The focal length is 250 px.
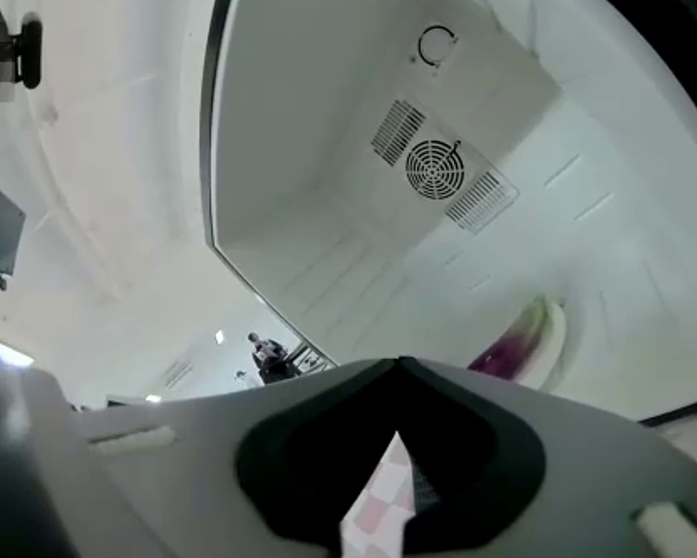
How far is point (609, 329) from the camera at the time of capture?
18.2 centimetres

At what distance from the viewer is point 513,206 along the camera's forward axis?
10.79 inches

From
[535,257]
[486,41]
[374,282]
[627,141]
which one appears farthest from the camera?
[374,282]

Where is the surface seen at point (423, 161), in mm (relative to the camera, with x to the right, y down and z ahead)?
(100, -163, 316)

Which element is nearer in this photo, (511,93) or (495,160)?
(511,93)

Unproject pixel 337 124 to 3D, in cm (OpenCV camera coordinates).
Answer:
(-2.1, -20.5, 30.5)

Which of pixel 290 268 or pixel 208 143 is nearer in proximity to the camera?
pixel 208 143

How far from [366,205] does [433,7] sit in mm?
310

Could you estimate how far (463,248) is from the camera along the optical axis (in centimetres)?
35.6

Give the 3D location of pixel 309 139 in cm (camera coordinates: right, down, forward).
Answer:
(-5.5, -17.1, 29.1)

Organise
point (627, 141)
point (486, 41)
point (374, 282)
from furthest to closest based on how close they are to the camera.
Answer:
point (374, 282)
point (486, 41)
point (627, 141)

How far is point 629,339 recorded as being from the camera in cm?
15.3

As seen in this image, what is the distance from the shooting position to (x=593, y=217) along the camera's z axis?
0.206 metres

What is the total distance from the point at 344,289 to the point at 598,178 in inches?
14.83

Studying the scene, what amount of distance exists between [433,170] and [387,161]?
7.4 cm

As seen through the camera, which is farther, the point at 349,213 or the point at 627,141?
the point at 349,213

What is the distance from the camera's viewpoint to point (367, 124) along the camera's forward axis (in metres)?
0.330

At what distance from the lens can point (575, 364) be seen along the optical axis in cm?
20.6

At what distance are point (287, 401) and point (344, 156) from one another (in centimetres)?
38.3

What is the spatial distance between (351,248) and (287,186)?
14.8 centimetres

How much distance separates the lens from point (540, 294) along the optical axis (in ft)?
1.027

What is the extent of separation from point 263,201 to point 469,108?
29.4 cm

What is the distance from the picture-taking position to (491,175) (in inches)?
10.72
